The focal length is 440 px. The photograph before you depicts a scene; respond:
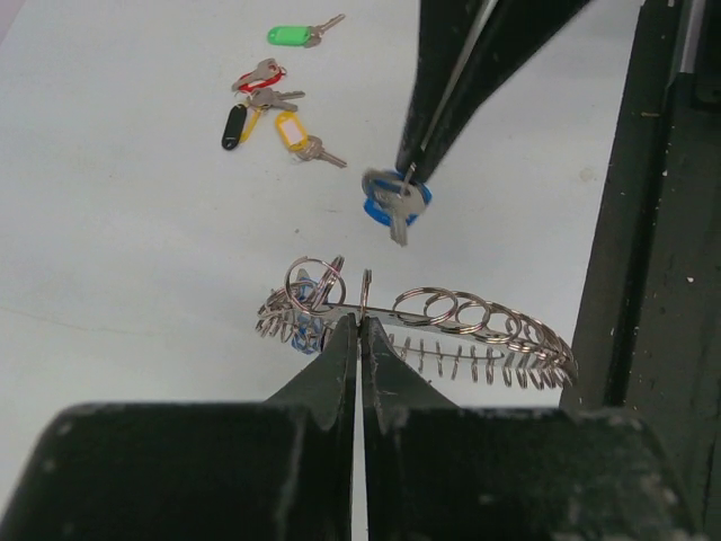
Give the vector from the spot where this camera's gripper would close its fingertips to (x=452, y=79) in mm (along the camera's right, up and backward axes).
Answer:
(25, 69, 35)

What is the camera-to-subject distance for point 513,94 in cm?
40.4

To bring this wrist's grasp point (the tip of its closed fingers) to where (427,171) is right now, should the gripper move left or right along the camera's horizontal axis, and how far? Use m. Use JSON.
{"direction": "right", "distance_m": 0.023}

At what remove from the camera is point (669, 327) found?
1.084ft

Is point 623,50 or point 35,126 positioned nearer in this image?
point 623,50

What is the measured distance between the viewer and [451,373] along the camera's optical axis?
0.348m

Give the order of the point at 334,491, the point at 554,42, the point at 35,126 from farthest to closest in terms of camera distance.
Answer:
the point at 35,126, the point at 554,42, the point at 334,491

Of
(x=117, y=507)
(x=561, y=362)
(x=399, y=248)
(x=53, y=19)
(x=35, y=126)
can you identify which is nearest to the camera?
(x=117, y=507)

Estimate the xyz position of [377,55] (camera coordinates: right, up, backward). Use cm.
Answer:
(1.4, 21.9, -43.9)

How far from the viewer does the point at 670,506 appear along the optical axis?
0.030 m

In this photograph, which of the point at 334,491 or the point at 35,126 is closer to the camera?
the point at 334,491

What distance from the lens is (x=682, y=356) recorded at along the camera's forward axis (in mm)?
324

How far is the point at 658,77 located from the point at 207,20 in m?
0.464

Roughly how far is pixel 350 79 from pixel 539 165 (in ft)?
0.657

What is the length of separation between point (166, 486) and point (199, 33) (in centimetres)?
56.0

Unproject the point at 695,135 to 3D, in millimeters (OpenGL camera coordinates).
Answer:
(278, 116, -366)

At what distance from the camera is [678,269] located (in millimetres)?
340

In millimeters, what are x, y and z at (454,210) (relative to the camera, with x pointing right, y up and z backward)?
(79, 55, -384)

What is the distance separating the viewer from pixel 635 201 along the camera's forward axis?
36.8 cm

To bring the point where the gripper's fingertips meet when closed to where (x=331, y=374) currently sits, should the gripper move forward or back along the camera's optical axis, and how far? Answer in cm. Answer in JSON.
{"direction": "back", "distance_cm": 5.4}

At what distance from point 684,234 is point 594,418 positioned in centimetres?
39.4

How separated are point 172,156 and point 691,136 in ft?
1.565

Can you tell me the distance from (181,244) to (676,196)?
0.434 metres

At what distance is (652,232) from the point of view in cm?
35.3

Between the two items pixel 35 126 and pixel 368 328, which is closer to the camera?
pixel 368 328

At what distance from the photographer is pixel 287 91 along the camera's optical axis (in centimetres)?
44.5

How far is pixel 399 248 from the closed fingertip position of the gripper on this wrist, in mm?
238
